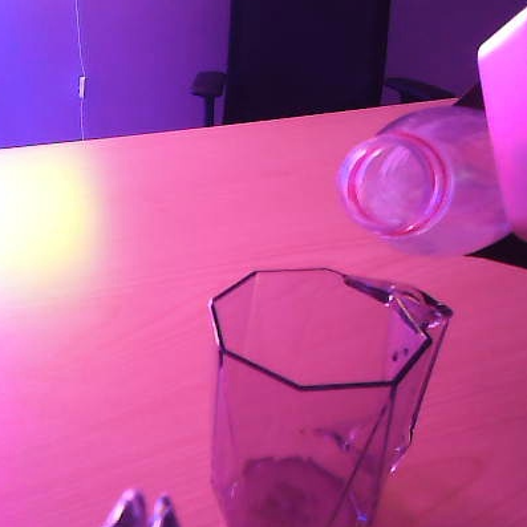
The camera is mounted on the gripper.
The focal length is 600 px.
the bottle depth estimate - 19.6 cm.
width of the bottle in scene - 5.0 cm.
